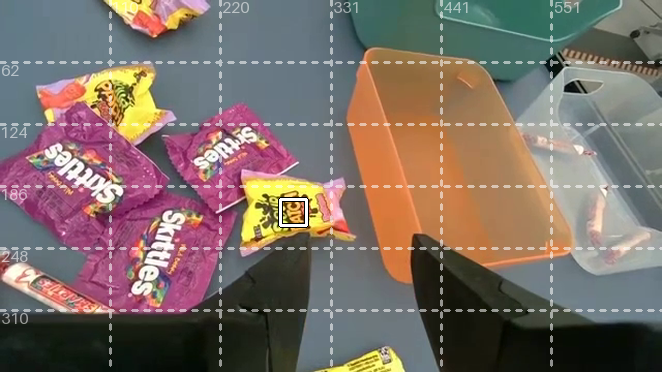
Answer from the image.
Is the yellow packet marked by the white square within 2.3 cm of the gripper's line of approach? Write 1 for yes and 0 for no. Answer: 0
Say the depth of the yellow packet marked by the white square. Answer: About 22.9 cm.
